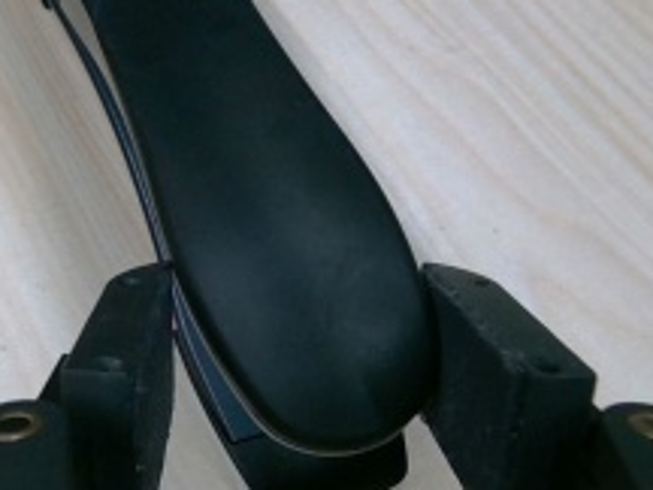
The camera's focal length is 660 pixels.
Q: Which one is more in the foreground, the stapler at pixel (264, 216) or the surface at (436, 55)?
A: stapler at pixel (264, 216)
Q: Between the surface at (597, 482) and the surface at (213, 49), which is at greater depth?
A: surface at (213, 49)
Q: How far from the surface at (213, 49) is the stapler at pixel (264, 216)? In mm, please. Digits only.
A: 52
